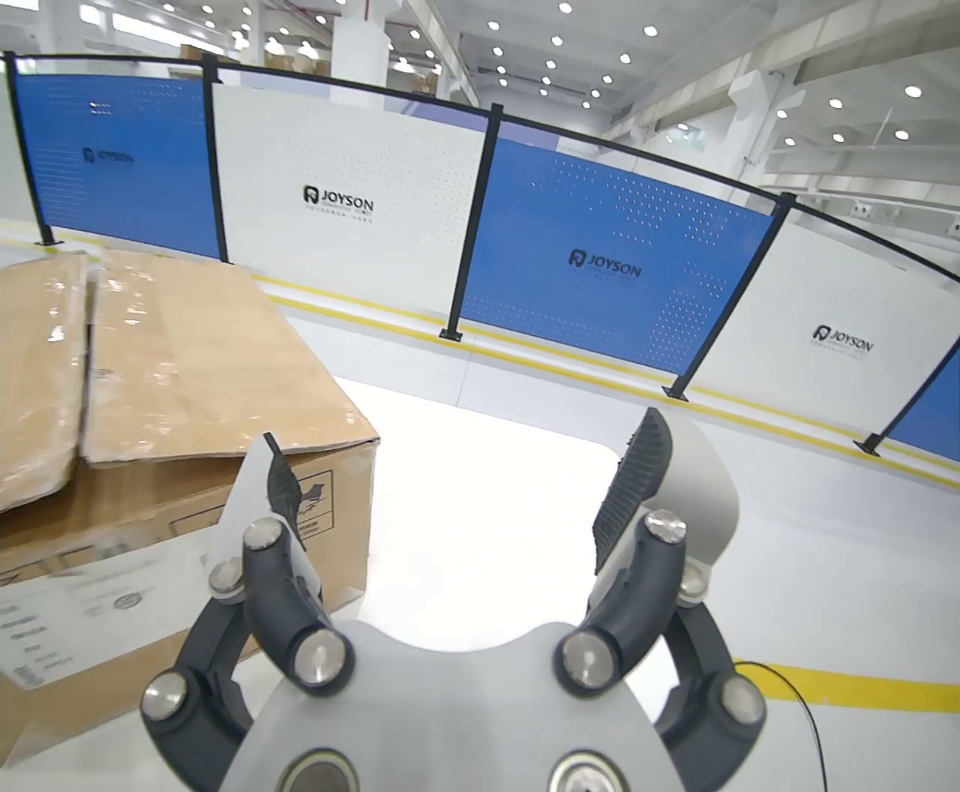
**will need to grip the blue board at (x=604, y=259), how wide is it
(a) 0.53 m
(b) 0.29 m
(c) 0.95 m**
(c)

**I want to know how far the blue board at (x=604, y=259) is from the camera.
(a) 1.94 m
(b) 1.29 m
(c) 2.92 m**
(a)

